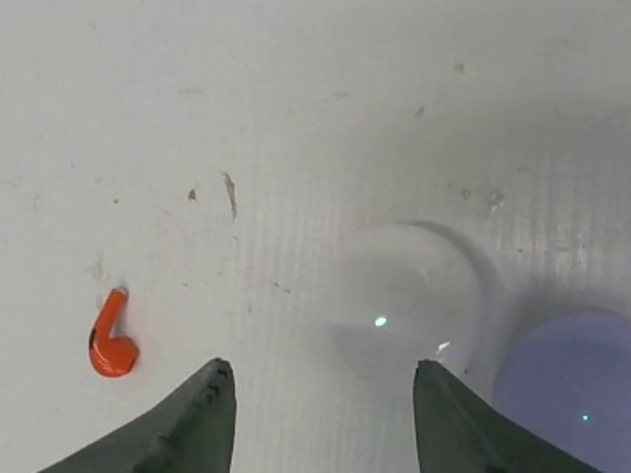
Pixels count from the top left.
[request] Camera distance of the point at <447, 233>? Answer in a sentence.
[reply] It's about 194 millimetres away.
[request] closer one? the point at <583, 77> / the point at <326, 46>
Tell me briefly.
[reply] The point at <583, 77>, by the look of it.
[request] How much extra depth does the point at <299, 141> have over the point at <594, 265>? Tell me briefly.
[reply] 41 millimetres more distance.
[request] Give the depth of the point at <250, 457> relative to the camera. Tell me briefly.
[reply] Depth: 223 millimetres.
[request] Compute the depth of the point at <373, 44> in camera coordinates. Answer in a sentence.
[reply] Its depth is about 206 millimetres.
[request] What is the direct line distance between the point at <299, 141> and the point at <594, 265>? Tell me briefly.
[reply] 99 millimetres
